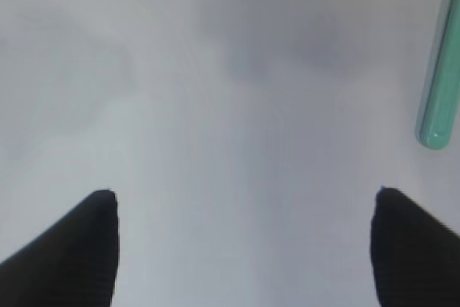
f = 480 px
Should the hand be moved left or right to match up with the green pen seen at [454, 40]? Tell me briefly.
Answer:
The green pen seen at [454, 40] lies to the gripper's right.
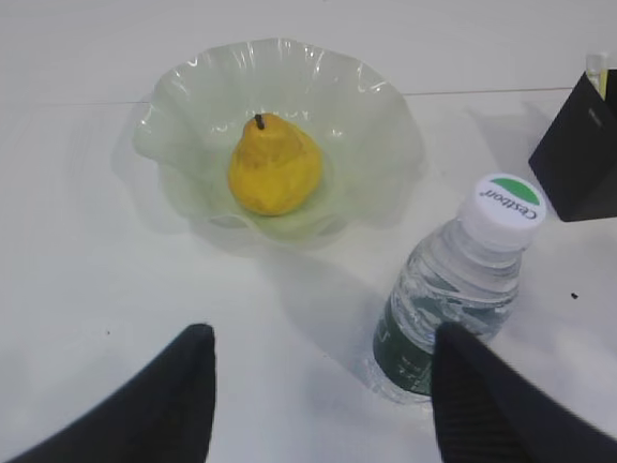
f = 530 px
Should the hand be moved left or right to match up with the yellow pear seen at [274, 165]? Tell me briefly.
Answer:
The yellow pear seen at [274, 165] lies to the gripper's left.
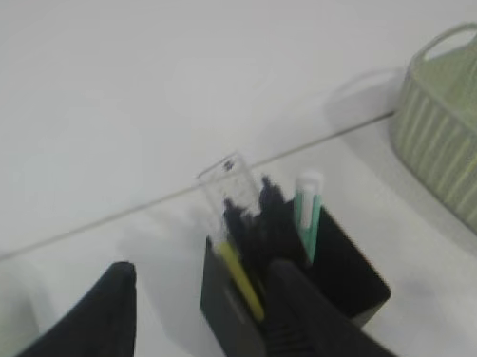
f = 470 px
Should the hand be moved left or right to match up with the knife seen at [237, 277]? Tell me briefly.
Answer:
The knife seen at [237, 277] lies to the gripper's right.
